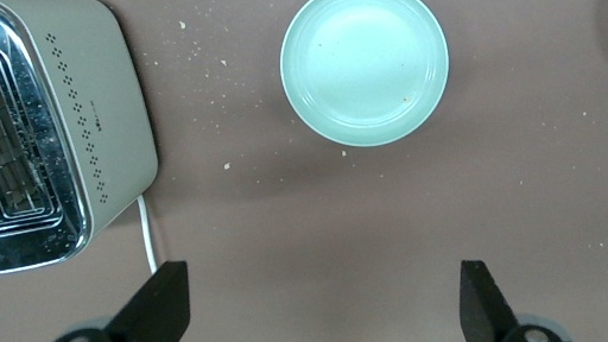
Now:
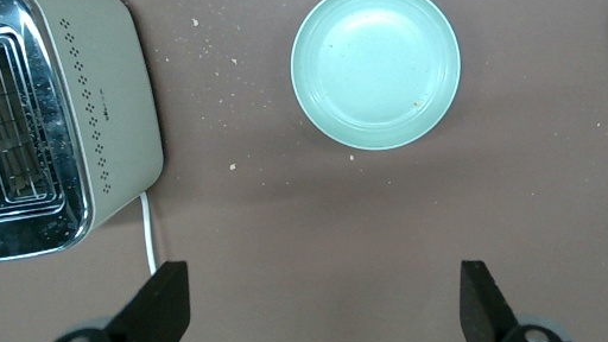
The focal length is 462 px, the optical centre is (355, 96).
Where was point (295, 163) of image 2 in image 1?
[288, 160]
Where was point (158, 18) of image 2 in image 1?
[145, 22]
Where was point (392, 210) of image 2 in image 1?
[385, 203]
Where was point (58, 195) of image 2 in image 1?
[56, 209]
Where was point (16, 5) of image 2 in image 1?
[0, 24]
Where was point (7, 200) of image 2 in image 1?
[6, 215]
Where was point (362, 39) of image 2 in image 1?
[351, 37]
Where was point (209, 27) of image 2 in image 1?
[197, 30]
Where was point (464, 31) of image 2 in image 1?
[452, 26]
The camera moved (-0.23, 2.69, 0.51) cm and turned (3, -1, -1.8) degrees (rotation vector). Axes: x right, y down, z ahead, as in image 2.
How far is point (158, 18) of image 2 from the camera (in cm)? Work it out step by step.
In image 1: (145, 22)
Lens distortion: small
Without the rotation = (145, 22) rotated by (-3, 1, 1.8) degrees = (158, 41)
Parallax in y = 41 - 18 = 23 px
Pixels from centre = 41 - 96 = -55 px
Depth = (focal length × move down - pixels from centre × move ahead) / parallax = (462 × 2.69 - (-55) × 0.51) / 23 = (1242.78 - (-28.05)) / 23 = 1270.83 / 23 = 55.3 cm
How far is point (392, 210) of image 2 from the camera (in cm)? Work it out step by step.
In image 1: (385, 203)
Lens distortion: small
Without the rotation = (385, 203) rotated by (-3, 1, 1.8) degrees = (390, 230)
Parallax in y = 230 - 210 = 20 px
Pixels from centre = 230 - 96 = 134 px
Depth = (focal length × move down - pixels from centre × move ahead) / parallax = (462 × 2.69 - 134 × 0.51) / 20 = (1242.78 - 68.34) / 20 = 1174.44 / 20 = 58.7 cm
